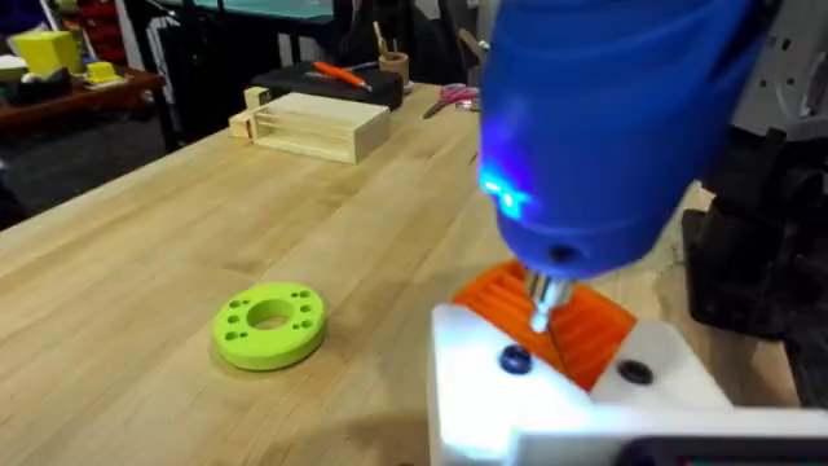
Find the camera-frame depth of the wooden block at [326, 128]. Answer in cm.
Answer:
About 68.9 centimeters
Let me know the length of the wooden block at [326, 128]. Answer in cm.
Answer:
About 21.1 centimeters
